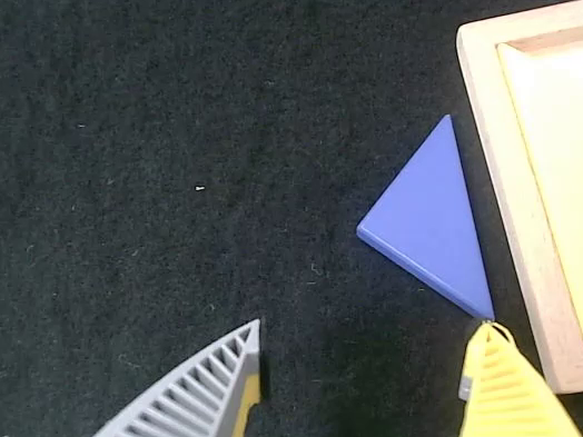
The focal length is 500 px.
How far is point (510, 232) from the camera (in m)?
0.148
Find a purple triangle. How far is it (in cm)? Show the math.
Location: (431, 220)
Edge pixels: (362, 240), (472, 216)
Size in the image = √((472 - 362)² + (240 - 216)²) = 113 px
Real size ≈ 3.3 cm
Depth = focal length · real size / size in the image = 500 · 3.3 / 113 = 14.6 cm
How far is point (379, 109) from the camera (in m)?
0.169
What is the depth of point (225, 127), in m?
0.176
